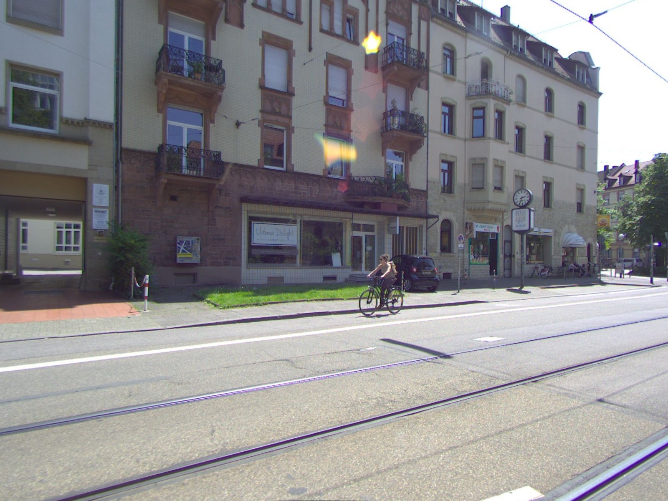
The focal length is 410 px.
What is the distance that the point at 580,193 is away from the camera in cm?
3536

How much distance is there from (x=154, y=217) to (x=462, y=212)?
18.4 m

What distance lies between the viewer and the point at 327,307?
1180cm

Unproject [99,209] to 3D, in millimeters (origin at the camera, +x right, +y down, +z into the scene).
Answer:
(-8386, -1393, 14512)

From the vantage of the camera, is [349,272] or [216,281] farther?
[349,272]

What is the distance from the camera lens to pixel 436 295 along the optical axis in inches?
628

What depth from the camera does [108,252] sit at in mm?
14728

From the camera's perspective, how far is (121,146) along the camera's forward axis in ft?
49.4

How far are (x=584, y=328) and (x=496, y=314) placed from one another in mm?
2375

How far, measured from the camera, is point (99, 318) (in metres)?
9.08

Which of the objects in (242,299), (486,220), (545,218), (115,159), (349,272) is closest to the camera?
(242,299)

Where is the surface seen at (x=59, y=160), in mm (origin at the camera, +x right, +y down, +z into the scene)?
(-9367, -2964, 13812)

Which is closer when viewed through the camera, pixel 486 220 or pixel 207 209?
pixel 207 209

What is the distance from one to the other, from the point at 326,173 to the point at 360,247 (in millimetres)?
4378

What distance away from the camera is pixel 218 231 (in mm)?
17239

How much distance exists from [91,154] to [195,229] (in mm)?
4468

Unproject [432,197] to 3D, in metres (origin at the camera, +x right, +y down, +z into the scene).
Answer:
(5.86, -3.05, 24.74)

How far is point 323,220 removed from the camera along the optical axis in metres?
22.9

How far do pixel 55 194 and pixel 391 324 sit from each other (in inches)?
508

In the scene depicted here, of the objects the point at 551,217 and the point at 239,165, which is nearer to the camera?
the point at 239,165

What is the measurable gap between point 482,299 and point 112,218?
544 inches

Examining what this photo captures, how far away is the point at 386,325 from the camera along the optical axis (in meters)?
8.99

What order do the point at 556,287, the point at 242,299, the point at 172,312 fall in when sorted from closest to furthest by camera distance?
the point at 172,312 → the point at 242,299 → the point at 556,287
